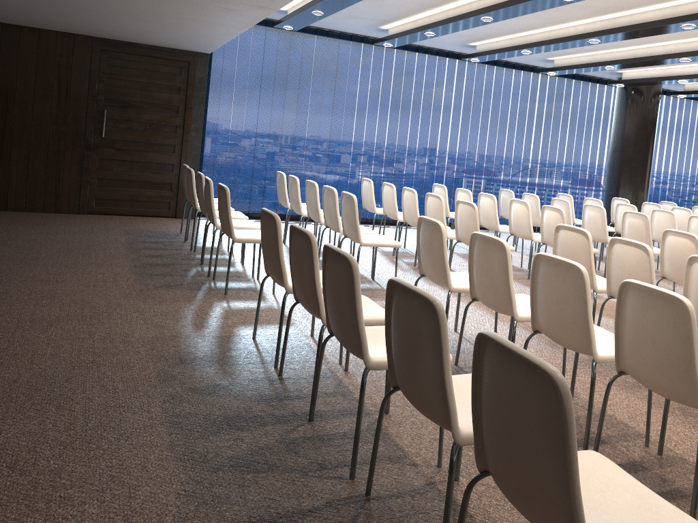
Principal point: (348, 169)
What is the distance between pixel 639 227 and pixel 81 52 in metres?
7.44

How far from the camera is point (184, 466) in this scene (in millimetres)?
2384

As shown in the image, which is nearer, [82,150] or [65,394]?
[65,394]

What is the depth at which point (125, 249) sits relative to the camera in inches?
248

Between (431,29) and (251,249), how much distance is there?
3595 mm

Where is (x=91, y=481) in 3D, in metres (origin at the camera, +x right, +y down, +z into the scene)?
(-0.96, 1.16, 2.22)

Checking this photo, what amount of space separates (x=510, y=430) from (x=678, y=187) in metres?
13.3

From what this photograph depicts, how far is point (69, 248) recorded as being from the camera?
6.11m

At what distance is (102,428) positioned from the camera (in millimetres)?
2614

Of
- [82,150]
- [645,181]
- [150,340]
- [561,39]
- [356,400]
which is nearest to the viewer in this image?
[356,400]

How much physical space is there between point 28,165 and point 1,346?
17.2 feet

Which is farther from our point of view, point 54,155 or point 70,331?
point 54,155

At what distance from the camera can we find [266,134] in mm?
9426

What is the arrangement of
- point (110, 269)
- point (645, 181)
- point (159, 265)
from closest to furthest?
1. point (110, 269)
2. point (159, 265)
3. point (645, 181)

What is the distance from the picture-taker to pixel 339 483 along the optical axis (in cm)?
238

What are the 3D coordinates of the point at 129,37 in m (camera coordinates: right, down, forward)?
(-2.89, -1.75, 7.88)

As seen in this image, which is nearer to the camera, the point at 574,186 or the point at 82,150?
the point at 82,150

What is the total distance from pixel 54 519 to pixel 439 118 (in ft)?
30.2

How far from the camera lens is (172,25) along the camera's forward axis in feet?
21.8

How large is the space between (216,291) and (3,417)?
2430mm

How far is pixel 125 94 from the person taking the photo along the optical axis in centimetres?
840

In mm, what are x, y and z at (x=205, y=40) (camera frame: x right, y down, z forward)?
(-1804, -1621, 7513)

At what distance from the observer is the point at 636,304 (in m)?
2.50
